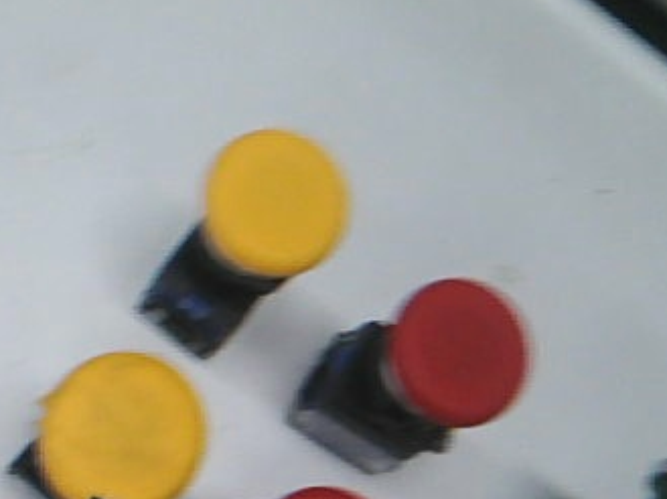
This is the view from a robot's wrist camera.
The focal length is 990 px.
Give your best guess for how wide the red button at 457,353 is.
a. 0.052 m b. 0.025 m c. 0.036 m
c. 0.036 m
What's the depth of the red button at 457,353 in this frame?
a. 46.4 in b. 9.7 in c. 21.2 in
b. 9.7 in
